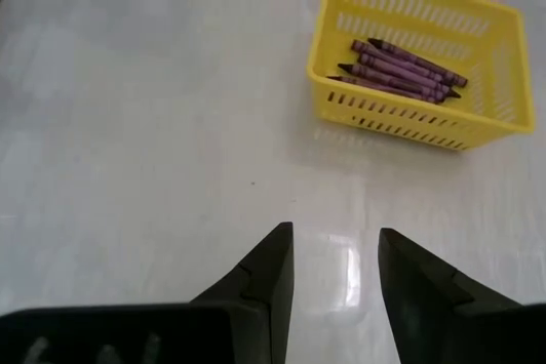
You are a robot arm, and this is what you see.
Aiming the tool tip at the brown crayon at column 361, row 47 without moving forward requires 3.4 cm to the right and 6.7 cm up.
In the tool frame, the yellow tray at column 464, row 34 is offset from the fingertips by 11.7 cm to the right, 7.8 cm up and 20.0 cm forward.
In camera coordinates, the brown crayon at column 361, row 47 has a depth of 27.3 cm.
